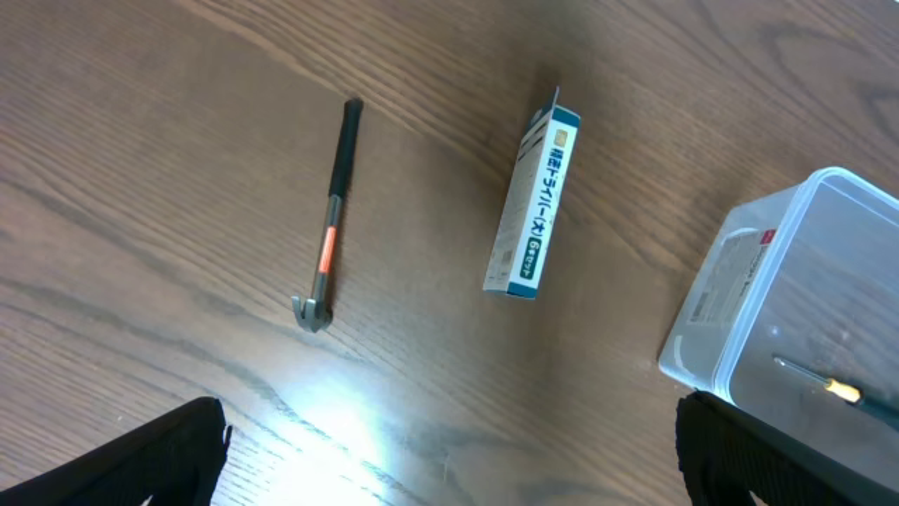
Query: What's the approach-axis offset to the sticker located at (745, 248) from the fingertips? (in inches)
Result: approximately 9.6 inches
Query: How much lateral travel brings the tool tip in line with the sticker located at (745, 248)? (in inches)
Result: 8.9 inches to the right
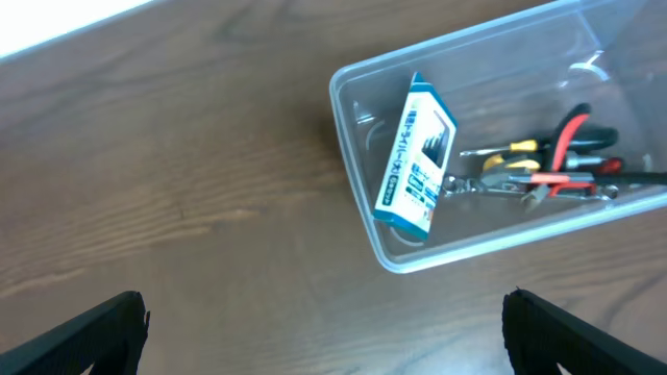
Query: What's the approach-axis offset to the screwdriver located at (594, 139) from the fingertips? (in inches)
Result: approximately 9.7 inches
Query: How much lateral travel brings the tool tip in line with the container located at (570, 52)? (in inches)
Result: 10.2 inches to the right
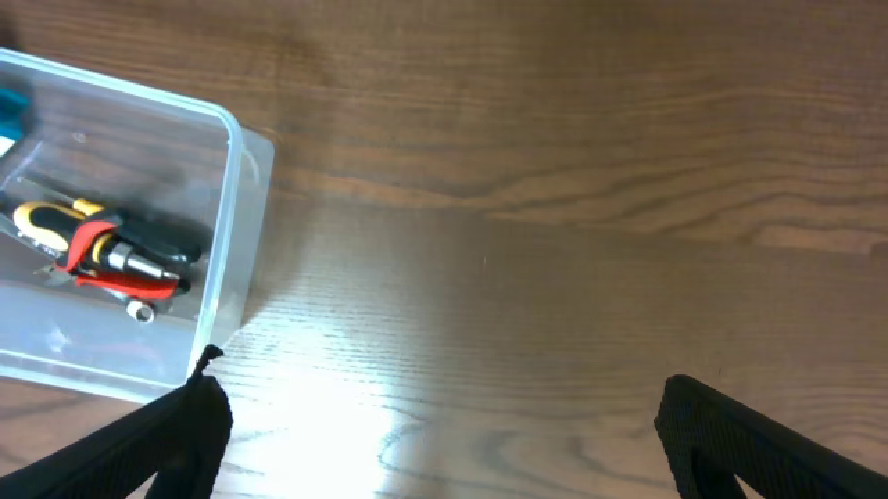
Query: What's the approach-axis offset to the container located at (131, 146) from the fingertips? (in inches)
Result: approximately 10.8 inches
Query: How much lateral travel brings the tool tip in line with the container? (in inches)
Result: 9.5 inches to the left
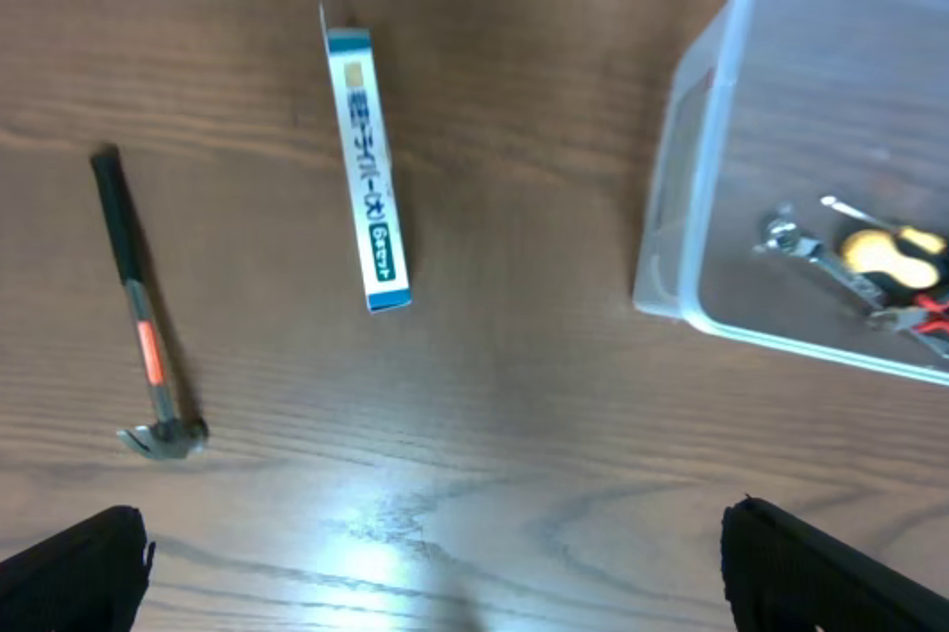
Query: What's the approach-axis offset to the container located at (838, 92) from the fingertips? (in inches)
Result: approximately 12.6 inches
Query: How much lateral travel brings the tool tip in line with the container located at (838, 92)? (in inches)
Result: 10.0 inches to the right
